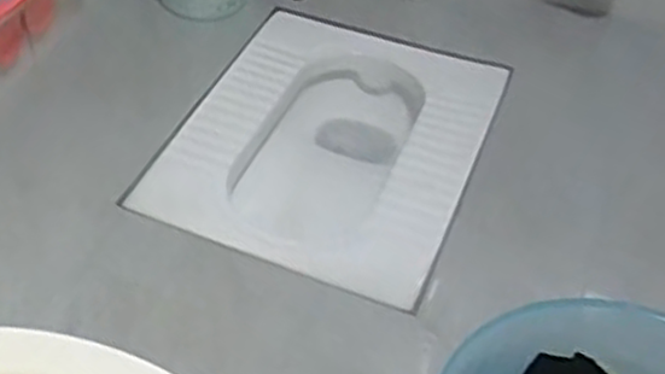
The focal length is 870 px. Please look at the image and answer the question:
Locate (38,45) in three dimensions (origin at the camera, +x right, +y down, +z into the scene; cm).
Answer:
(-48.8, -23.4, 137.4)

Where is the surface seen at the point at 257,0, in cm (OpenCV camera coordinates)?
(-14.1, -35.1, 160.4)

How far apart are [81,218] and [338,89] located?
55.8cm

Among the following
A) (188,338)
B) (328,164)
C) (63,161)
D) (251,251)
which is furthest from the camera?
(328,164)

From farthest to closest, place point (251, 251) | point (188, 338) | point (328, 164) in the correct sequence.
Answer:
1. point (328, 164)
2. point (251, 251)
3. point (188, 338)

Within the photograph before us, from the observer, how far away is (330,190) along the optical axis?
1511 mm

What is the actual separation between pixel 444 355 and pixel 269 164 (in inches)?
21.43

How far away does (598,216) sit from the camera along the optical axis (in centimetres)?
148.3

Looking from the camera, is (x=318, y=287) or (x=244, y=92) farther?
(x=244, y=92)

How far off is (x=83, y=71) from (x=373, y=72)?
0.506 m

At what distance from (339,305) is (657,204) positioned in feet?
2.221

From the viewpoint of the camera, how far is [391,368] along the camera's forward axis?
104.8 centimetres

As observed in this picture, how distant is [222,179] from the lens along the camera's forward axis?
128.5 centimetres

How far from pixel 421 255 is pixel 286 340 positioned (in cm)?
27.4

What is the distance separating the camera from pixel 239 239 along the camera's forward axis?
118.9cm

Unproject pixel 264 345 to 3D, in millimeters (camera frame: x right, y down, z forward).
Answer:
(-83, 188, 1051)

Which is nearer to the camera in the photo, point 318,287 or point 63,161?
point 318,287

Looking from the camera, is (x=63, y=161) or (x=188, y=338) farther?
(x=63, y=161)

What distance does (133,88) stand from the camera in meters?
1.462

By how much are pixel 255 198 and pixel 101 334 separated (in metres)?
0.506

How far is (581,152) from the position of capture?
149.6cm

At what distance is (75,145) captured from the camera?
4.476 feet

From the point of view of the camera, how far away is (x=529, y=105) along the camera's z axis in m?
1.508
